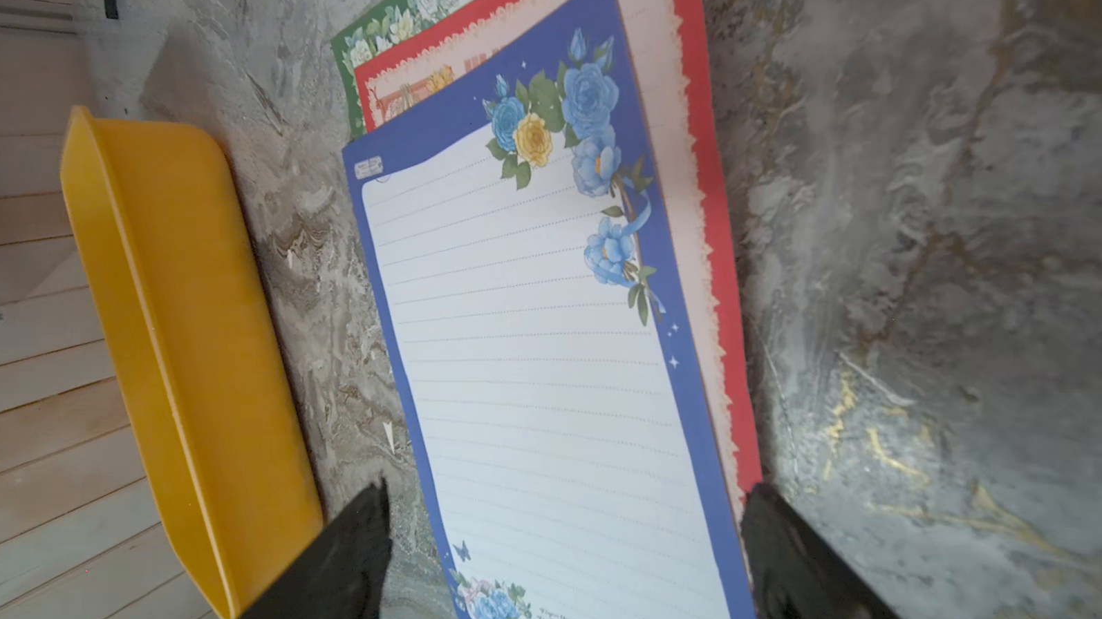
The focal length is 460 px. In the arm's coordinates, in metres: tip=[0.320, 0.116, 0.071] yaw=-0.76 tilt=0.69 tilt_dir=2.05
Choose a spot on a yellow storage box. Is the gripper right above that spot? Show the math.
Yellow storage box: pixel (145, 176)
Going straight down, the gripper lands at: (691, 389)
Error right in the image ≈ -0.341 m
Error up in the image ≈ 0.039 m
Image right, in the arm's axes = (cos(yaw), sin(yaw)) = (cos(-0.76), sin(-0.76)) = (0.725, -0.689)
Image up, in the arm's axes = (-sin(yaw), cos(yaw)) = (0.689, 0.725)
Move = error right × image right + error up × image up = -0.341 × (0.725, -0.689) + 0.039 × (0.689, 0.725) = (-0.220, 0.263) m
Goal = tip + move = (0.320, 0.116) + (-0.220, 0.263) = (0.100, 0.379) m
Length of the move = √((-0.220)² + 0.263²) = 0.343 m
Lined up (within 0.02 m)? 0.343 ≥ 0.02, so no
